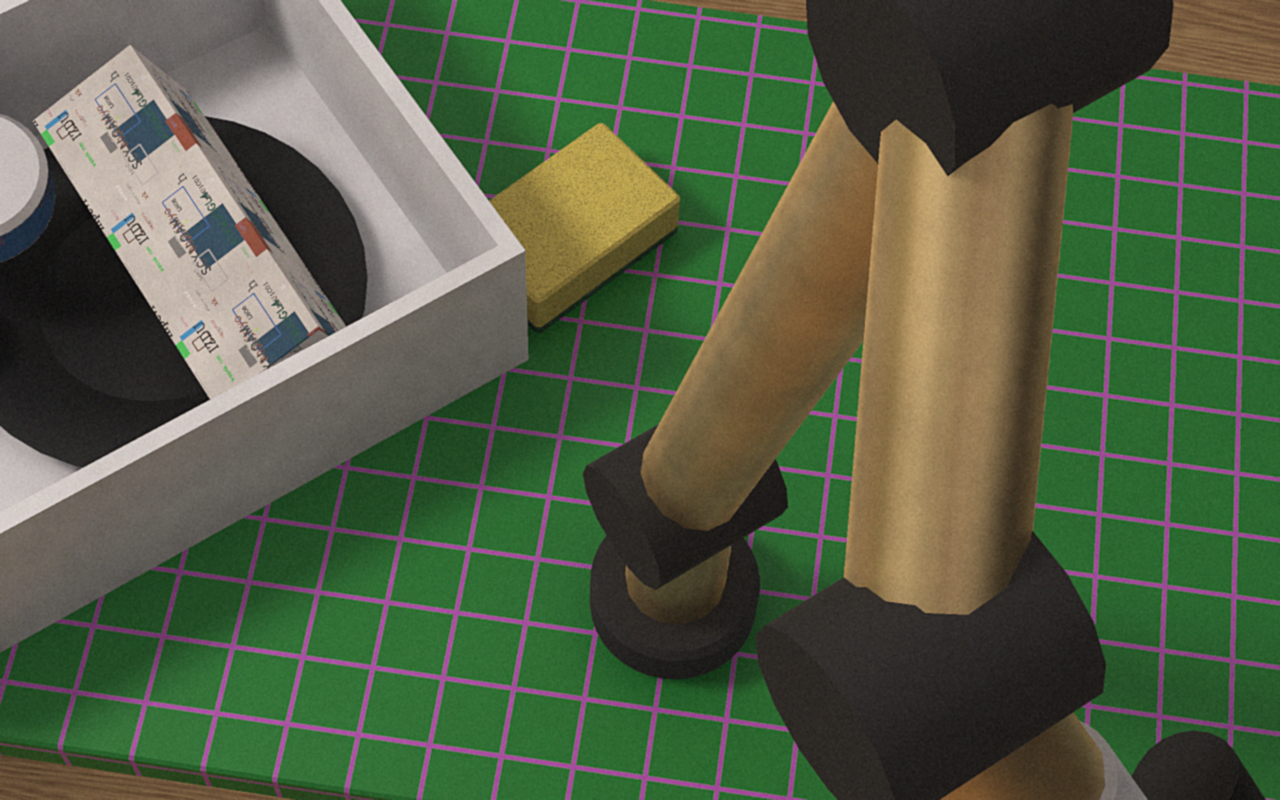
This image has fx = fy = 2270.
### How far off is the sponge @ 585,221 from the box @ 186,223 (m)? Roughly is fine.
0.2

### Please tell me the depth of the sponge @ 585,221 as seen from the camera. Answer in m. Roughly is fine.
1.3

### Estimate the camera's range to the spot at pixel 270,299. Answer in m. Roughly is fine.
1.2

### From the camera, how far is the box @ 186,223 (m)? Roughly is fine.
1.2

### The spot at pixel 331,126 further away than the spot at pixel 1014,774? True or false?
True.

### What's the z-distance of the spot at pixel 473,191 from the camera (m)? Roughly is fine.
1.2

